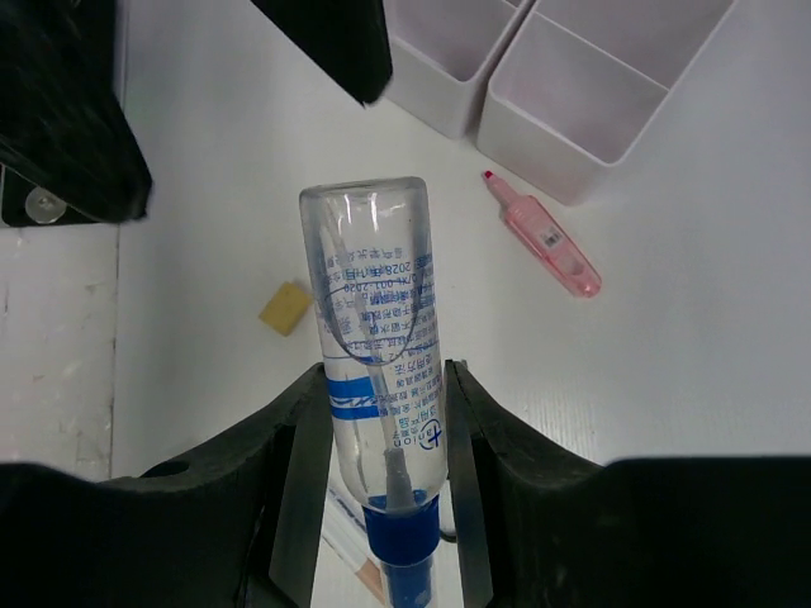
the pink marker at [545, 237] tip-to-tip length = 11.7 cm.
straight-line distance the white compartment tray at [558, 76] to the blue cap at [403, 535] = 29.8 cm.
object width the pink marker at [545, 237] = 2.7 cm.
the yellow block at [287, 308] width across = 3.1 cm.
